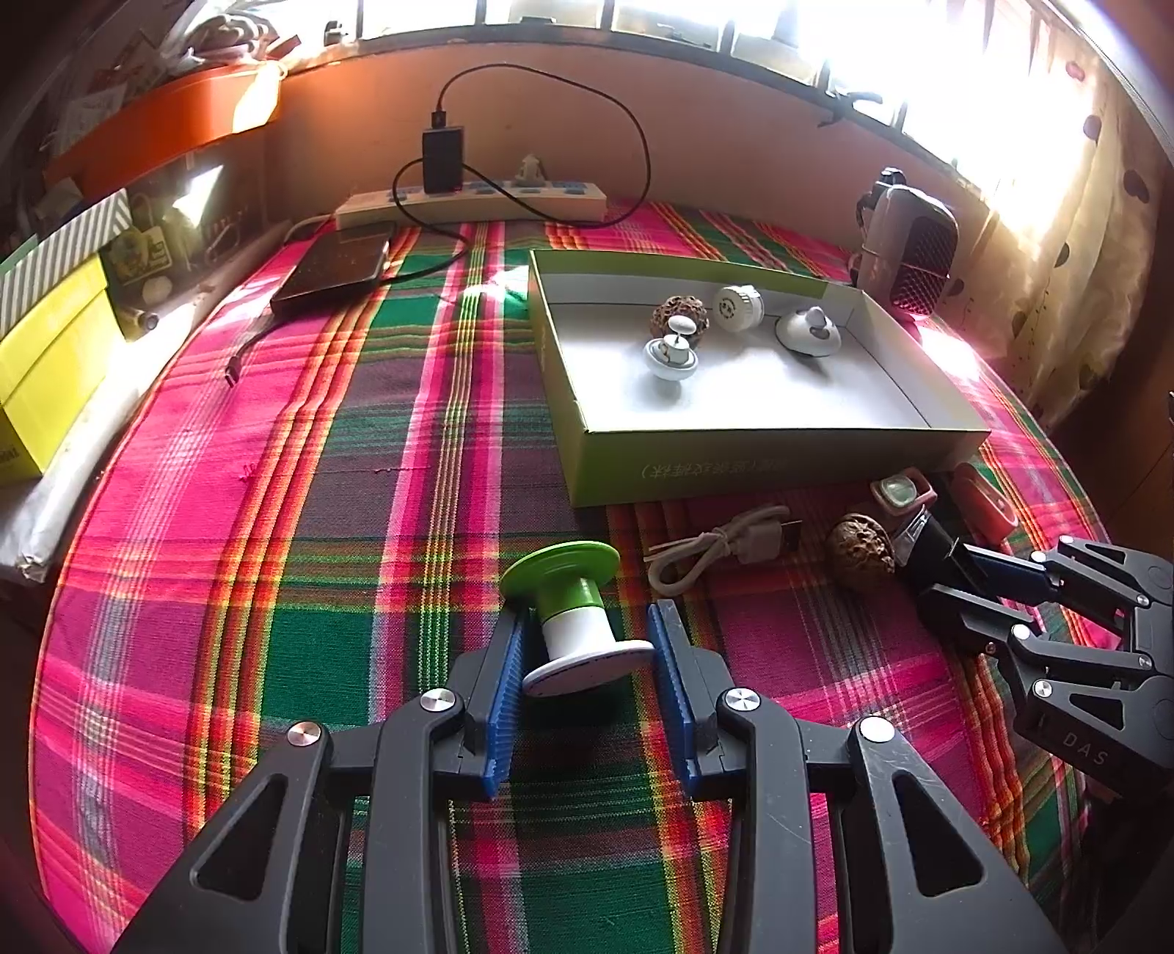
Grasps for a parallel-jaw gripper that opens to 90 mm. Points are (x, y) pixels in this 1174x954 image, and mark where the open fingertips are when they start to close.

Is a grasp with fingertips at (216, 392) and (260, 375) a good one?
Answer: Yes

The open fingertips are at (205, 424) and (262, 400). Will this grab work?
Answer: No

